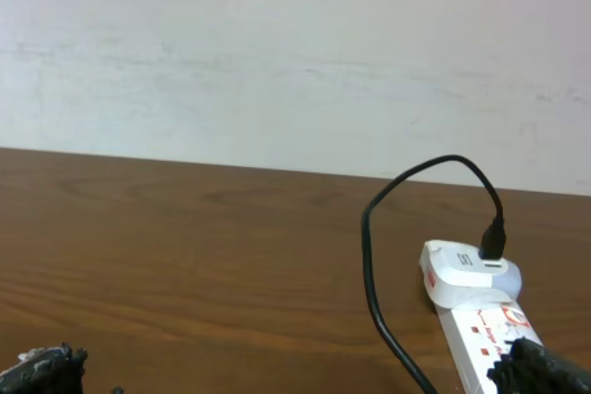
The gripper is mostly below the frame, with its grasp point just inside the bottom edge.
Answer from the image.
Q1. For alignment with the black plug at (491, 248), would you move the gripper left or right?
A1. Right

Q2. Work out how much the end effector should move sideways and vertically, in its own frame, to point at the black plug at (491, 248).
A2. 16.6 centimetres right / 8.1 centimetres down

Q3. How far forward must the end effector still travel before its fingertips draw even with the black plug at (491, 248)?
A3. 23.0 centimetres

